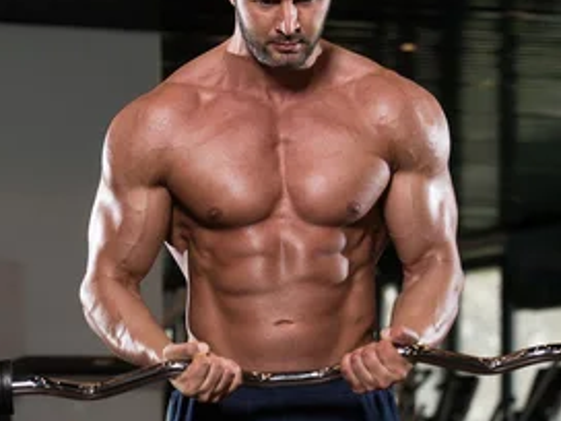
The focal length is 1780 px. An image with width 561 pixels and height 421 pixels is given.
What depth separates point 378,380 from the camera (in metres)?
2.15

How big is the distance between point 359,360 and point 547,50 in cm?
598

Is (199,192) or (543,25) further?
(543,25)

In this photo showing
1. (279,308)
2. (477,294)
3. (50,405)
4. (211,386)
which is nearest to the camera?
(211,386)

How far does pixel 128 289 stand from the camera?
98.9 inches

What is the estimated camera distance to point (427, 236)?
8.44 ft

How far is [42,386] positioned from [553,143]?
877 centimetres

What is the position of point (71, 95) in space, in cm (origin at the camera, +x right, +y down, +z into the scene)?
(-85, -47, 723)

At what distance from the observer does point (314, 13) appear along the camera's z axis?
2304 mm

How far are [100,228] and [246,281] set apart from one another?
0.22 m

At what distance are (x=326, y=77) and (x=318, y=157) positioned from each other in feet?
0.43

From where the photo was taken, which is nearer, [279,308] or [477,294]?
[279,308]

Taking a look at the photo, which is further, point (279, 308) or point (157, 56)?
point (157, 56)

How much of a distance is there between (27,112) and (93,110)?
10.7 inches

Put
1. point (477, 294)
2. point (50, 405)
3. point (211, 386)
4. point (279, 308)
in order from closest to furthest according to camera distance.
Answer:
point (211, 386), point (279, 308), point (50, 405), point (477, 294)

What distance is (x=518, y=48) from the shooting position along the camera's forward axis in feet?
26.0

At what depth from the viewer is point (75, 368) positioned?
6.26 meters

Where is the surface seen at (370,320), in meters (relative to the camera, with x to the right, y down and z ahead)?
(0.13, 0.16, 2.61)

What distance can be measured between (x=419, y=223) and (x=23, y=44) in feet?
15.9

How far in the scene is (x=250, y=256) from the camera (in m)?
2.52

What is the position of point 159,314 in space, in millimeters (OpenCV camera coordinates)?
(-485, 419, 7132)

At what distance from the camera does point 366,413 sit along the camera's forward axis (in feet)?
8.10

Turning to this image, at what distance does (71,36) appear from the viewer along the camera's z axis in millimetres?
7264
